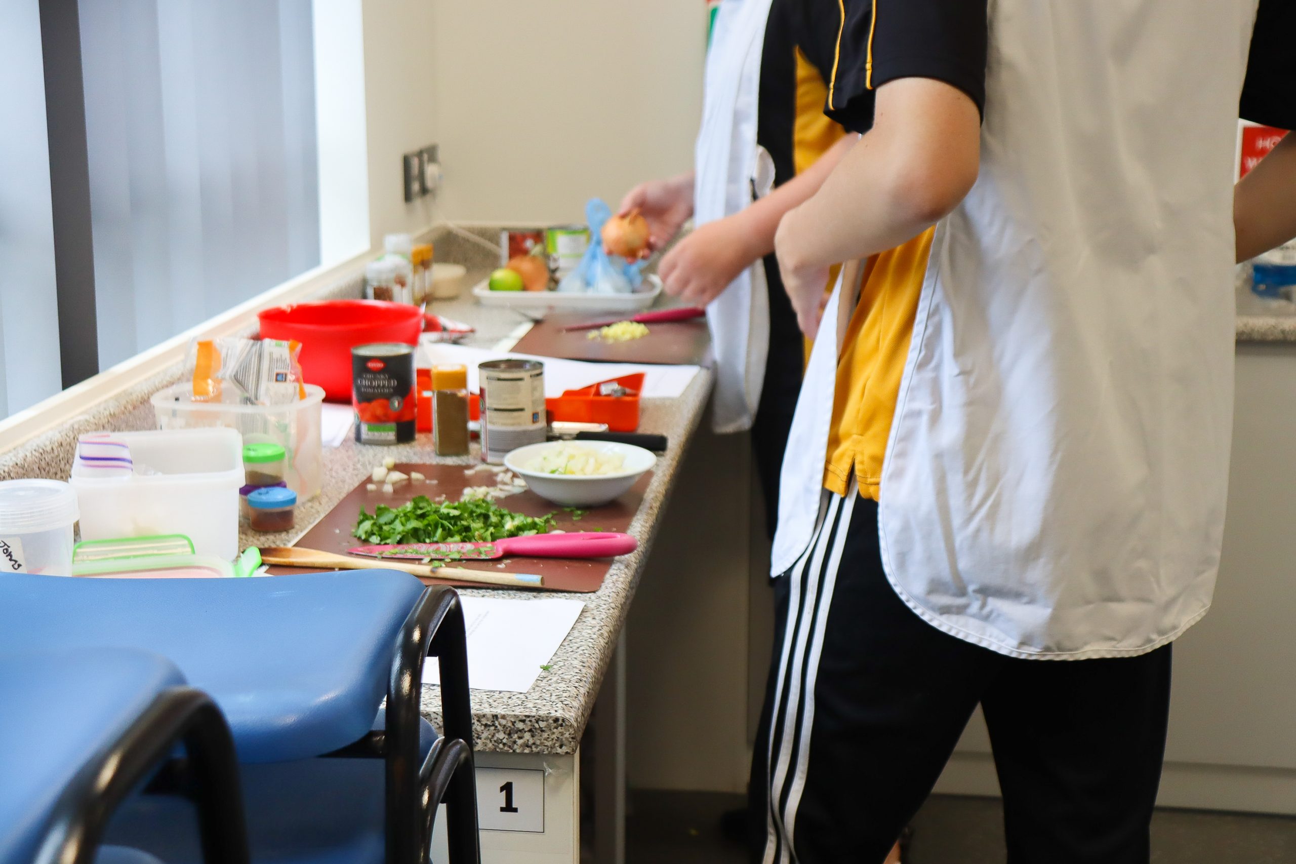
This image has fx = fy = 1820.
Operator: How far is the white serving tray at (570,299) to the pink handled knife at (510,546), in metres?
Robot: My estimate is 1.341 m.
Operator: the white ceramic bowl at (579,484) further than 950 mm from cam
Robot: Yes
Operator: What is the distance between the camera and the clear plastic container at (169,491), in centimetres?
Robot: 177.1 cm from the camera.
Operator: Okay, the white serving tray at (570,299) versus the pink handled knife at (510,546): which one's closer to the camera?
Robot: The pink handled knife.
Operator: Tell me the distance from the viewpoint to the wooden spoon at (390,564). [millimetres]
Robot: That's 1815 mm.
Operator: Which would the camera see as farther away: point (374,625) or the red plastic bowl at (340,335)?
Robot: The red plastic bowl at (340,335) is further away.
